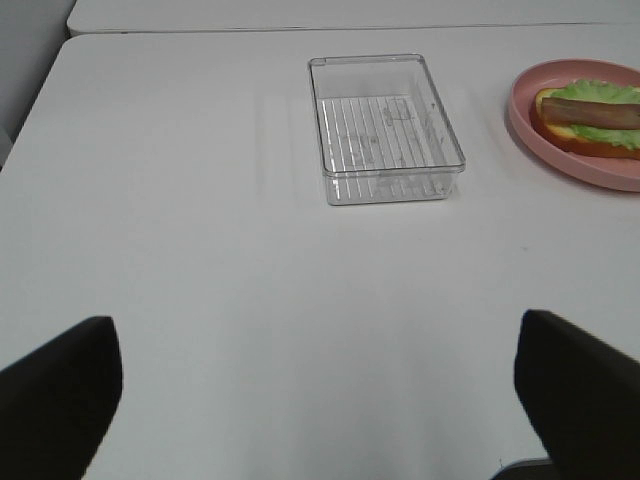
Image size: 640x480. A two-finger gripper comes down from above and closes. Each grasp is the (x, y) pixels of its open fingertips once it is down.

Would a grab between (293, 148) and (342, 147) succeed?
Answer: Yes

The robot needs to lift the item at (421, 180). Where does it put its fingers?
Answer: [[409, 115], [452, 115]]

